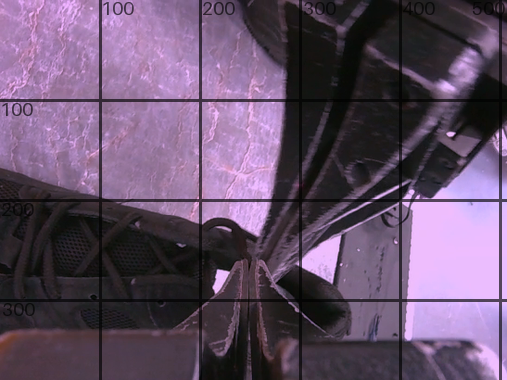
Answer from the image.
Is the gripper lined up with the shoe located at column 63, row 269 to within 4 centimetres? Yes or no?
No
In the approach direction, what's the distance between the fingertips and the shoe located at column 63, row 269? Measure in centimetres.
0.8 centimetres
